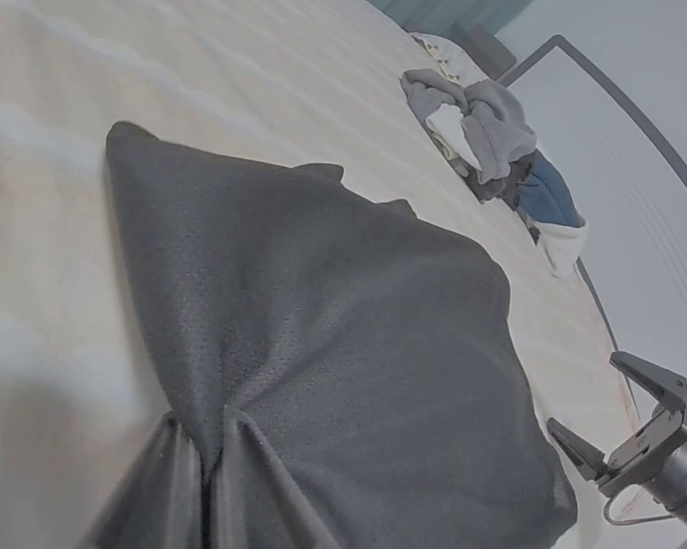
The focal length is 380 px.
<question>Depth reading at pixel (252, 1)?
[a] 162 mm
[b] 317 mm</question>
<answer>b</answer>
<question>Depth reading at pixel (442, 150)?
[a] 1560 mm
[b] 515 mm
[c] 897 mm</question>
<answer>b</answer>
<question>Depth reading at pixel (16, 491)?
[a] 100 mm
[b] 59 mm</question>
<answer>b</answer>
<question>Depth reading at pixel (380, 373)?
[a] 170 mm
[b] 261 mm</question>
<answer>a</answer>
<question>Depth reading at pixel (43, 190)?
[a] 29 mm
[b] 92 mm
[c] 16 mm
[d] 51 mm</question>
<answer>b</answer>
